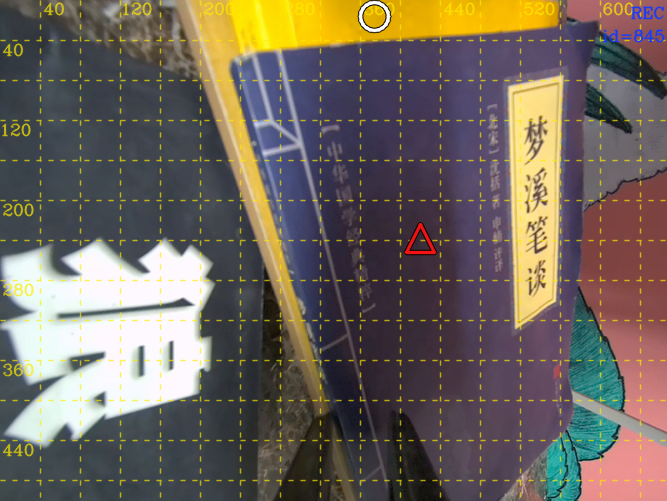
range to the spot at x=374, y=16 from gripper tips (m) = 0.115
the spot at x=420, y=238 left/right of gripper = right
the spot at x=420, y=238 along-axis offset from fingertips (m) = 0.027
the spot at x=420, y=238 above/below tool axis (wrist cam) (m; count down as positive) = -0.050
